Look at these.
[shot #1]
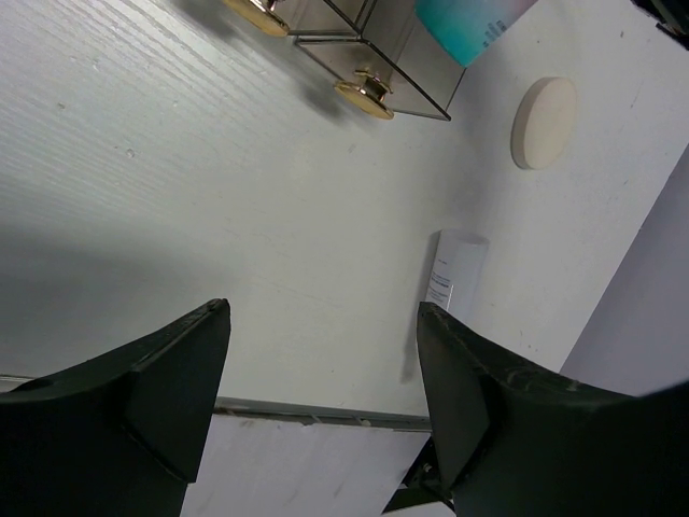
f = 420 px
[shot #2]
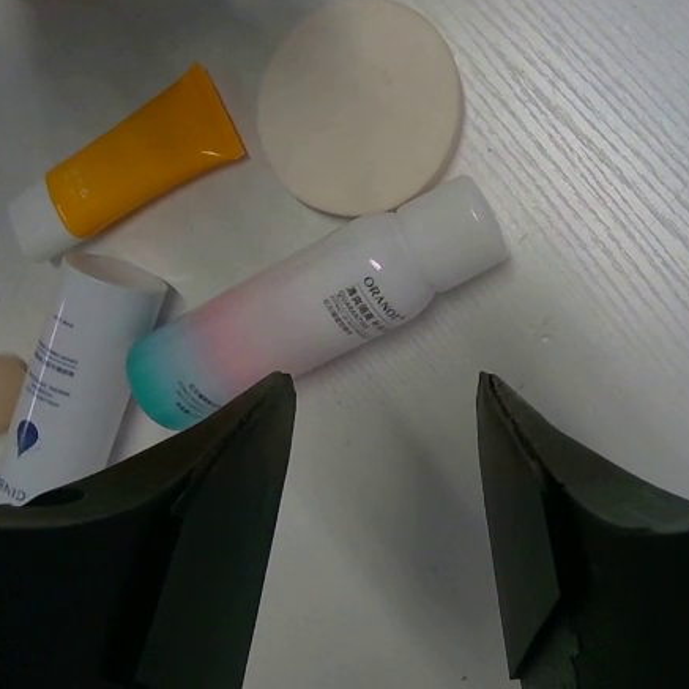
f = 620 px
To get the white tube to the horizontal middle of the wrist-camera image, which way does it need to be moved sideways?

Right.

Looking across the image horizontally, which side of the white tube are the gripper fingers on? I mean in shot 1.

Left.

